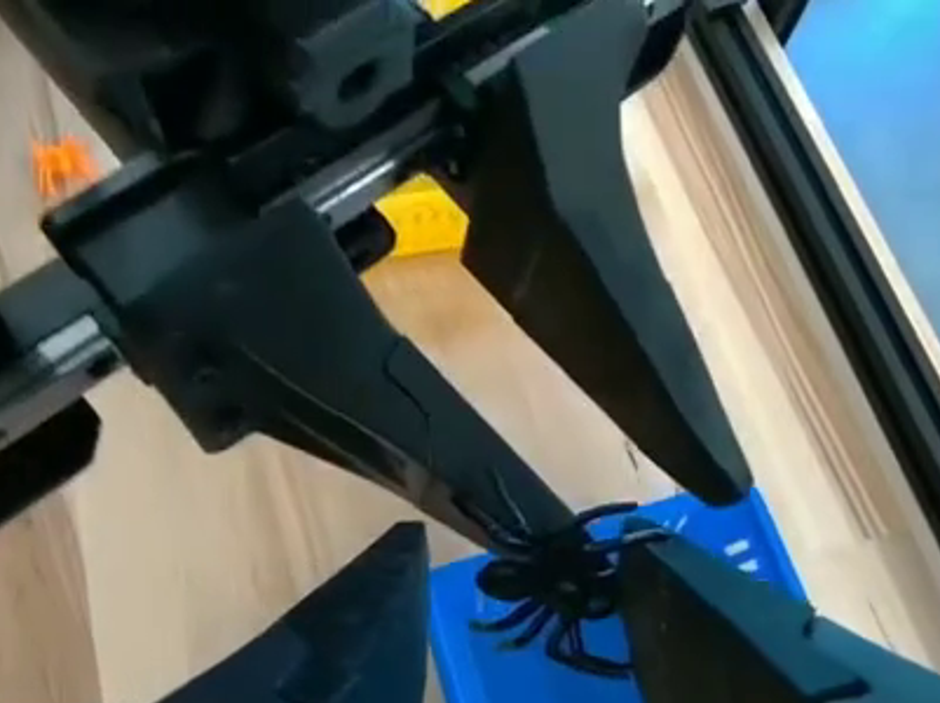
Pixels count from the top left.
| the black spider at <556, 594> offset left or right of the fingertips | right 0.4 centimetres |
| the black spider at <556, 594> forward distance from tips along the gripper's axis | 0.7 centimetres |
| Own-frame vertical fingertip shift toward the black spider at <556, 594> | down |
